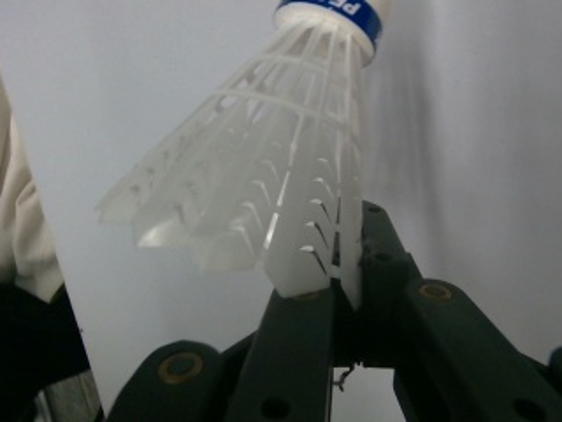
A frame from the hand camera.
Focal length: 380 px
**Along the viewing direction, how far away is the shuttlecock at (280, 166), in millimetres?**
approximately 63 mm

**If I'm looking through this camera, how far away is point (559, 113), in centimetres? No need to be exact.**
approximately 12 cm

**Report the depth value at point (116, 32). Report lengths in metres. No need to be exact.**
approximately 0.16 m

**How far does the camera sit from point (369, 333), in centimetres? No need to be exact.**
approximately 7 cm

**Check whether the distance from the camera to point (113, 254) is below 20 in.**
yes

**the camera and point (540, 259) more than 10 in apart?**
no

